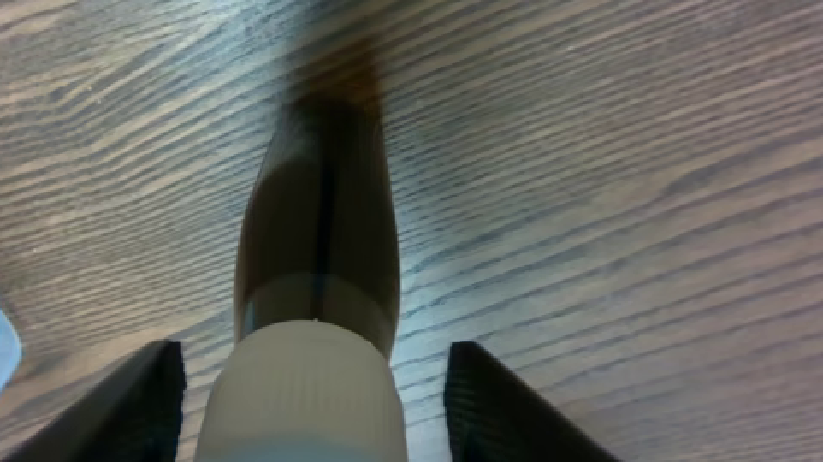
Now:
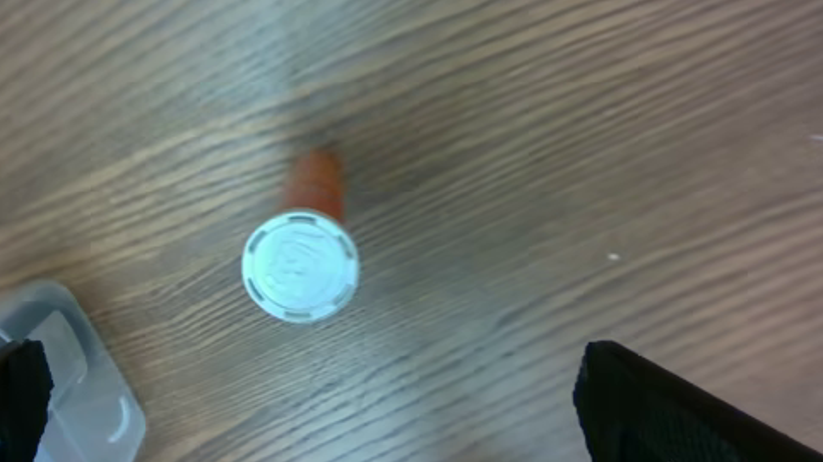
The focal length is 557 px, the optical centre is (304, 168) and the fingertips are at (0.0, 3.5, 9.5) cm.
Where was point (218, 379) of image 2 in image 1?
[170, 249]
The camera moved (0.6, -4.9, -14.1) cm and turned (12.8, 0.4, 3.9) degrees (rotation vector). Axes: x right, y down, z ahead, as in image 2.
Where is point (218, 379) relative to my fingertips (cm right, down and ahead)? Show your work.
Same point in image 1: (170, 249)
Lens distortion: small
Without the rotation = (170, 249) rotated by (-12.8, -0.4, -3.9) degrees = (168, 393)
Parallax in x = 168 - 218 = -50 px
Pixels from centre = 168 - 304 = -136 px
Depth = (focal length * move right - pixels from centre * move ahead) / parallax = (557 * 0.6 - (-136) * (-14.1)) / (-50) = (334.2 - 1917.6) / (-50) = -1583.4 / (-50) = 31.7 cm
Right of the camera = (x - centre x) * depth / focal length = (218 - 304) * 31.7 / 557 = -4.9 cm
Down from the camera = (y - centre y) * depth / focal length = (379 - 168) * 31.7 / 557 = 12.0 cm
Offset = (right, down, depth) - fingertips = (-4.9, 12.0, 31.7) - (0.0, 3.5, 9.5) = (-4.9, 8.5, 22.2) cm
Between the fingers? no
